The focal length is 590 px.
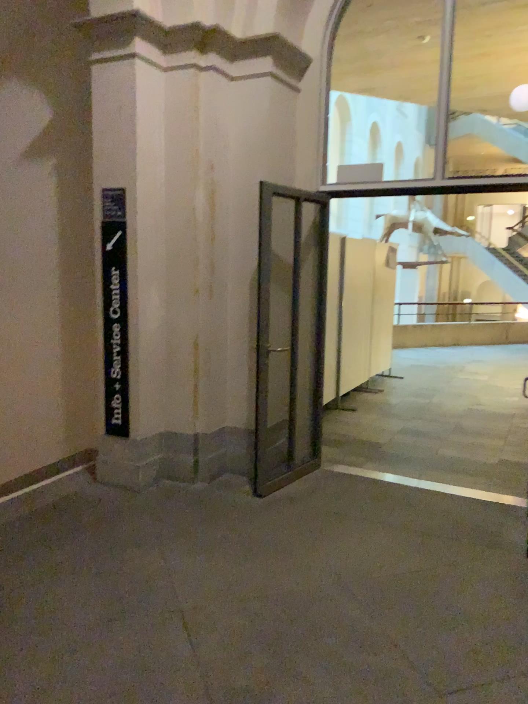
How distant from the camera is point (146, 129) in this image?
12.9 feet

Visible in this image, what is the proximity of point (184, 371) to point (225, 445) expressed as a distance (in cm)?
66

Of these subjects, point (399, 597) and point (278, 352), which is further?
point (278, 352)

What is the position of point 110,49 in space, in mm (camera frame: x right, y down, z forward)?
(-1005, -1946, 3797)

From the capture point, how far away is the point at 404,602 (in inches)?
111

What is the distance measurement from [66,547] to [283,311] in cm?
228

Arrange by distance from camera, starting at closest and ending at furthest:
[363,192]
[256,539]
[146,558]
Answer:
[146,558]
[256,539]
[363,192]

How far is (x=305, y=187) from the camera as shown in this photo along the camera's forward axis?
444 centimetres

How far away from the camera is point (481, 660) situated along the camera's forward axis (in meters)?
2.42

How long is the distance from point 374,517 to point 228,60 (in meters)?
3.23

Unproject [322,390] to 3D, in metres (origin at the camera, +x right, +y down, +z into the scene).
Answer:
(0.47, 0.34, 4.86)

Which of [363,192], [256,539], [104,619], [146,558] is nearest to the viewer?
[104,619]

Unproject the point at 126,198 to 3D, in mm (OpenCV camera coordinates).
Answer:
(-940, -1030, 3975)

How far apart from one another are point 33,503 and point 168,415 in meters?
1.06

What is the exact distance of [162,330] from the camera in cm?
418

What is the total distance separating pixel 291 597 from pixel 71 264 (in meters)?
3.07

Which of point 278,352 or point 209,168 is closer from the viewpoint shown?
point 209,168

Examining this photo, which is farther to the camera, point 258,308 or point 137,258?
point 258,308

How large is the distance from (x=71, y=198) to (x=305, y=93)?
195cm

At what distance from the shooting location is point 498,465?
15.6 feet

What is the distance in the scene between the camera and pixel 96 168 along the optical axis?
3904 millimetres

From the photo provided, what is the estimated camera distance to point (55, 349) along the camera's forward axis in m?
4.58

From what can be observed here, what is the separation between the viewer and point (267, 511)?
3838 mm
